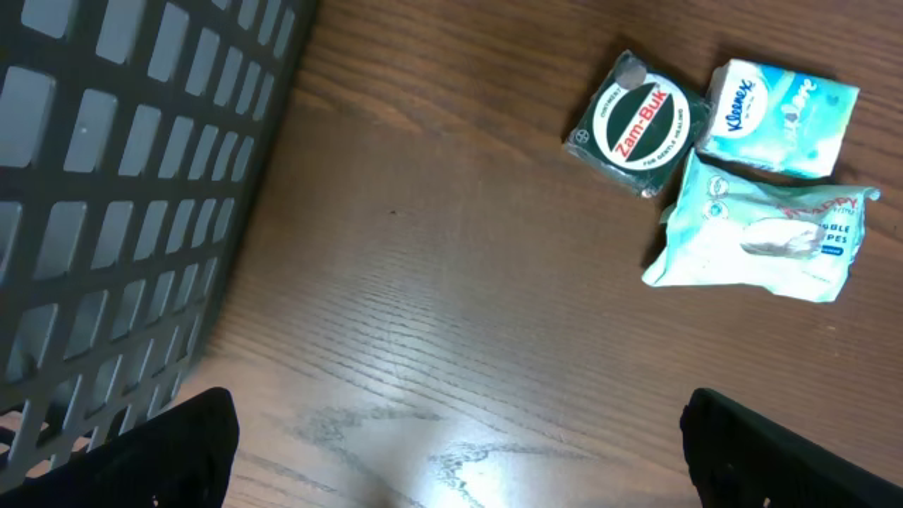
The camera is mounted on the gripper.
Along the approach direction, how far must the gripper still advance to reach the grey lattice basket at (127, 184)?
Answer: 8.8 cm
Along the approach direction, how far must the gripper still advance to reach the tin at (638, 124)?
Answer: 20.4 cm
What translation, sideways and vertical only, points the jaws at the grey lattice basket at (127, 184)?
Answer: left: 11.8 cm, then up: 2.3 cm
Find the gripper displacement, left-right and up-down in the camera view, that aligns it with the tin at (638, 124).
Answer: right: 10.8 cm, then up: 2.3 cm
